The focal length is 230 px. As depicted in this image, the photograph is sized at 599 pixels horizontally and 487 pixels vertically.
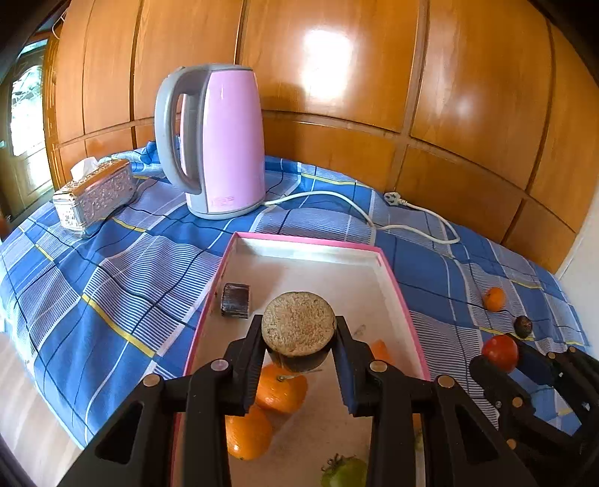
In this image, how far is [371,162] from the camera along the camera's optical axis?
45.5 centimetres

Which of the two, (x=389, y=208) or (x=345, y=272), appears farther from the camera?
(x=389, y=208)

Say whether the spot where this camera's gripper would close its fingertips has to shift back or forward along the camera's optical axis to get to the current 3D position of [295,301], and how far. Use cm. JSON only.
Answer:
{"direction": "back", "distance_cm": 2.3}

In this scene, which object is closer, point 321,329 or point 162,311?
point 321,329

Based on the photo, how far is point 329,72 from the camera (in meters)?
0.35

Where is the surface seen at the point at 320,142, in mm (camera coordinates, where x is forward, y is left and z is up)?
(455, -50, 257)

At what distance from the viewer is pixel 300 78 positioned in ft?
1.22

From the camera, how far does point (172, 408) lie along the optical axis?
62 millimetres

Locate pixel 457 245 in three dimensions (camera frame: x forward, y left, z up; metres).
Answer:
(0.377, -0.317, 0.031)

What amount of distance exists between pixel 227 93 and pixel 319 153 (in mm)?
273

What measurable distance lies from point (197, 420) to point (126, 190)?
1.626 feet

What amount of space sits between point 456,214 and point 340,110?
1.203 feet

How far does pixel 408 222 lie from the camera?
1.342ft

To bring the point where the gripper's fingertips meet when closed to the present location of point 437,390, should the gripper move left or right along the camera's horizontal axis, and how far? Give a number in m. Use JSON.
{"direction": "right", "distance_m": 0.049}

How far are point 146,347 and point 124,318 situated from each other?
0.05 m

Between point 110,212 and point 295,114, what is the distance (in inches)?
17.22

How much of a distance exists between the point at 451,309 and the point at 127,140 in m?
0.93

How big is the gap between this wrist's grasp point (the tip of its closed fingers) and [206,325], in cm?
9.4

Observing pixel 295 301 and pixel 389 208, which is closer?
pixel 295 301

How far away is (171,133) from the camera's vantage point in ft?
0.70

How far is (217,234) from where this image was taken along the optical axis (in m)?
0.31

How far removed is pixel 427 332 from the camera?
227 millimetres

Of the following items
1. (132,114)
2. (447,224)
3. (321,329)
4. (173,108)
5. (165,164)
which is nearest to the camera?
(321,329)

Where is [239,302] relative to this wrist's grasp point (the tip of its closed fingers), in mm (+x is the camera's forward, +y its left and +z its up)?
(65, 50, -2)

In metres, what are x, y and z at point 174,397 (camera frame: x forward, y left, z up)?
(0.063, 0.044, -0.049)

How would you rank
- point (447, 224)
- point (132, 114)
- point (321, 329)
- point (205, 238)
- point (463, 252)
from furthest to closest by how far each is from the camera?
1. point (132, 114)
2. point (447, 224)
3. point (463, 252)
4. point (205, 238)
5. point (321, 329)

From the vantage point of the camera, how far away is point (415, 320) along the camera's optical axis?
0.783 ft
